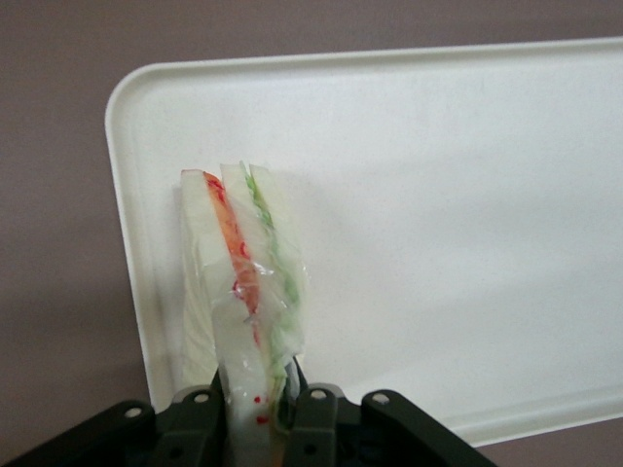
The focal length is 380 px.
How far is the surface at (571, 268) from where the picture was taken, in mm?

About 272 millimeters.

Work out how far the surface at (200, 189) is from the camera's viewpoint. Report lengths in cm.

About 18.0 centimeters.

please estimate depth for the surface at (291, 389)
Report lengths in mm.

About 123 millimeters.

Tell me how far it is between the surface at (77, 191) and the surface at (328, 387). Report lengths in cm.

About 19.1 centimeters.

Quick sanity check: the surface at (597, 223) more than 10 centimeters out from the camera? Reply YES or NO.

YES.

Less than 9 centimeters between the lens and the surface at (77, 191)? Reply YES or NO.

NO.

